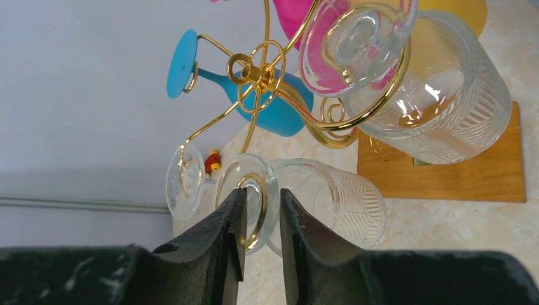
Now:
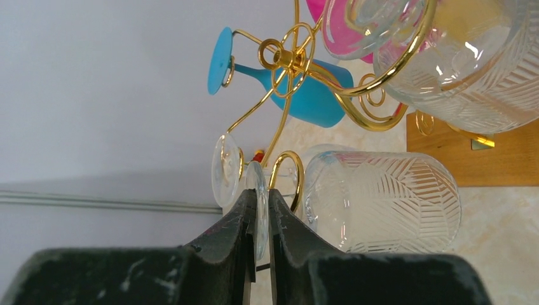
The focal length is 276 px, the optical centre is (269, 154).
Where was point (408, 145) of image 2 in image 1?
[359, 158]
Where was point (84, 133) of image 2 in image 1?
[11, 122]
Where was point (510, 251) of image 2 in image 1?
hidden
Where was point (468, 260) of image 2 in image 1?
hidden
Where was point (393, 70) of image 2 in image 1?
[368, 113]
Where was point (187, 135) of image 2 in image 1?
[137, 131]
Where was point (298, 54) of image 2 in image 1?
[267, 71]
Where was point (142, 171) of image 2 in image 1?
[83, 167]
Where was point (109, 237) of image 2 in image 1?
[38, 241]
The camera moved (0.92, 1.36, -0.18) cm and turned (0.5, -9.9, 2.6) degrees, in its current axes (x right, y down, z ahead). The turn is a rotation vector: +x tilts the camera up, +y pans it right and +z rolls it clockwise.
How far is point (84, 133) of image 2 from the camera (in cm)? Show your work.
Same point in image 1: (11, 122)
Lens distortion: small
Corrected for the turn = (11, 122) rotated by (-0.5, 9.9, -2.6) degrees = (88, 138)
Shift in y = 138 - 133 = 5 px, too small to triangulate
Depth by eye: about 70.8 cm
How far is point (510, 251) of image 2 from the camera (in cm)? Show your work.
Same point in image 1: hidden, so can't triangulate
Depth by eye: about 32.4 cm
